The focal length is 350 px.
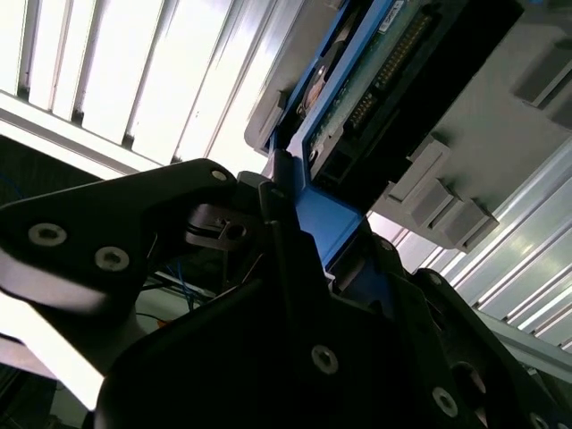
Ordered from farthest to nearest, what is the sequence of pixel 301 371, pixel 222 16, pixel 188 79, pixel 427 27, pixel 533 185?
pixel 533 185 → pixel 188 79 → pixel 222 16 → pixel 427 27 → pixel 301 371

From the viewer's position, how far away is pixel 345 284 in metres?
0.127

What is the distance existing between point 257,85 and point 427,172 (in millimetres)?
140

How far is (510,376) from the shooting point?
0.087m

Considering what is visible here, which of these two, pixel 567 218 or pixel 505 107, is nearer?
pixel 505 107

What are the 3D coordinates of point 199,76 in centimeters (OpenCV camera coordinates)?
(-6.0, -9.6, 24.9)

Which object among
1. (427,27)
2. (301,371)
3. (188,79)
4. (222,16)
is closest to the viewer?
(301,371)

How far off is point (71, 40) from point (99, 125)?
60 mm

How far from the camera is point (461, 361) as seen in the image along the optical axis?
0.097 meters

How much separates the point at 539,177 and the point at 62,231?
0.323m

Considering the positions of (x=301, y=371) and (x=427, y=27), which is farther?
(x=427, y=27)

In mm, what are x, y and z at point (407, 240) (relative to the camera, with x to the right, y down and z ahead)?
(108, 25, 314)

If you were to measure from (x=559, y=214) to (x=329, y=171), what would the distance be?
0.922ft

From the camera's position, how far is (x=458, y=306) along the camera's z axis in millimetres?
109

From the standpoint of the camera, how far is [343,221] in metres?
0.122

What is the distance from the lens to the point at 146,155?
0.283m

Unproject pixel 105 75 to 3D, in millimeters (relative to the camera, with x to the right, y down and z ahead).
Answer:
(-129, -98, 251)

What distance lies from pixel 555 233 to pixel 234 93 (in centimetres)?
29.5

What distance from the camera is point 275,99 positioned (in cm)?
24.5

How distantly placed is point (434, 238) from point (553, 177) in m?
0.101

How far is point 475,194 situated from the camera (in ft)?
0.922

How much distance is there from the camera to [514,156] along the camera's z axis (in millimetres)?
264

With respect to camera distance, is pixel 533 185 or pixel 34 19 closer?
pixel 34 19
